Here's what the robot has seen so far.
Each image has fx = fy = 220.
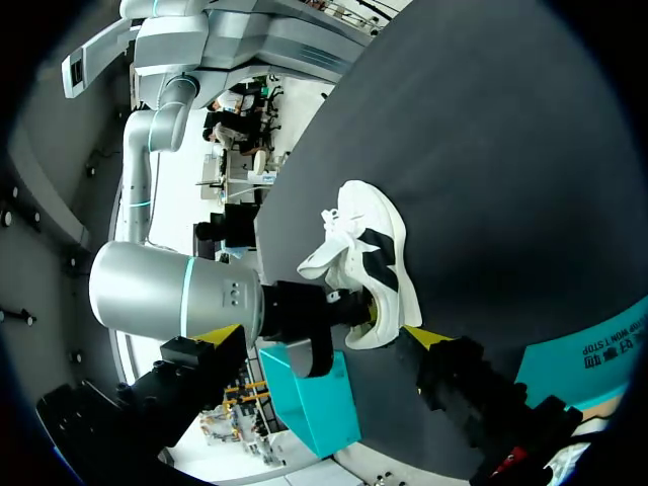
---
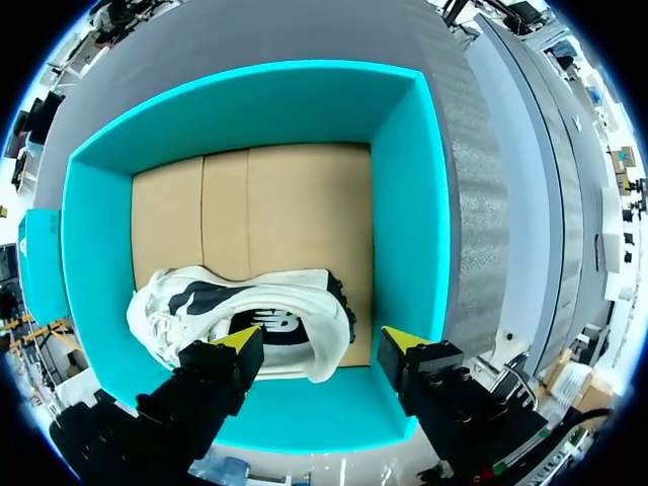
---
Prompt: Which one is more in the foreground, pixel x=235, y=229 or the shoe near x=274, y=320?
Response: The shoe near x=274, y=320 is nearer the lens.

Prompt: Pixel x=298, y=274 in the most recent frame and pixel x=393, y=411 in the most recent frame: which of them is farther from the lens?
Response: The farther one is pixel x=298, y=274 in the most recent frame.

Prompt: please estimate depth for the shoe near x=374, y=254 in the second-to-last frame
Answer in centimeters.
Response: Around 31.0cm.

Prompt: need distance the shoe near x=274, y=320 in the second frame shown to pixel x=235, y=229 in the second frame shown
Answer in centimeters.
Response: 11.3cm or so.

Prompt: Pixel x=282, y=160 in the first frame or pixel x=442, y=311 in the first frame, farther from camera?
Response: I'd go with pixel x=282, y=160 in the first frame.

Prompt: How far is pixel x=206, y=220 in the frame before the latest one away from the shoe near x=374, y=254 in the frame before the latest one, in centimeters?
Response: Approximately 341.9cm.

